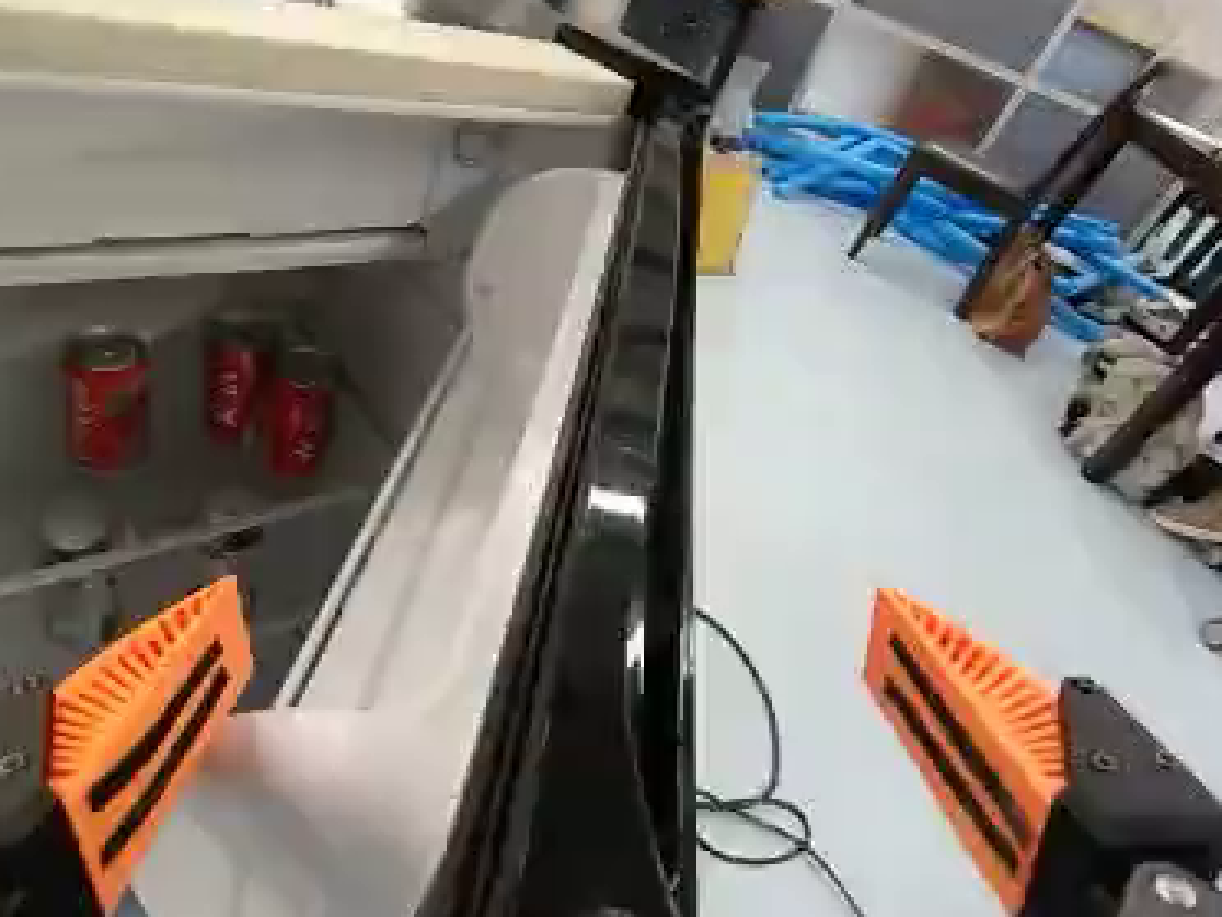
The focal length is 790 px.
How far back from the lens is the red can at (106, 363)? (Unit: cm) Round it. About 57cm
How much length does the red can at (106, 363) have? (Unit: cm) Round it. About 11cm
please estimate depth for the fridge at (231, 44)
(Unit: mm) About 304mm
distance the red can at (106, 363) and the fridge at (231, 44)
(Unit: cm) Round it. About 35cm
